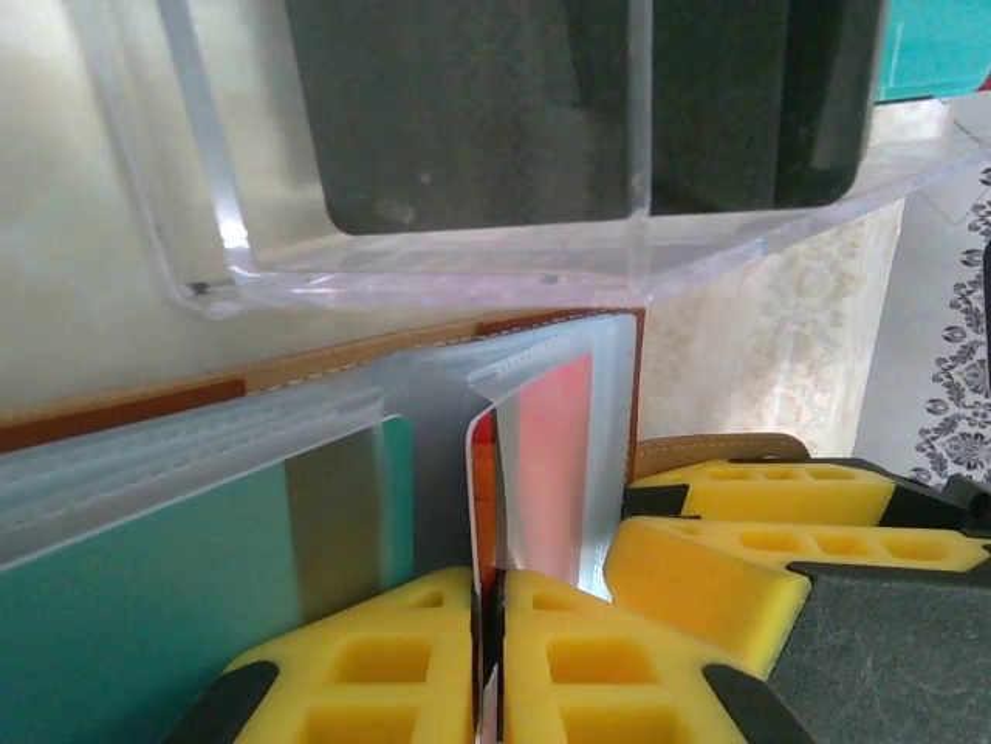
To point right at the red credit card near x=485, y=481, the image-frame shift for the gripper is up.
Seen from the gripper's frame, the fingertips reach the card holder near x=558, y=326 by moving 13 millimetres to the right, 29 millimetres up and 40 millimetres forward.
The side-to-side move that centers the gripper on the teal card near x=939, y=47 is 53 millimetres to the right.
The approach depth from the fingertips to the teal card near x=939, y=47 is about 13 millimetres.
In tool coordinates, the vertical delta from the gripper's pointing axis to the teal card near x=939, y=47 is 76 millimetres up.
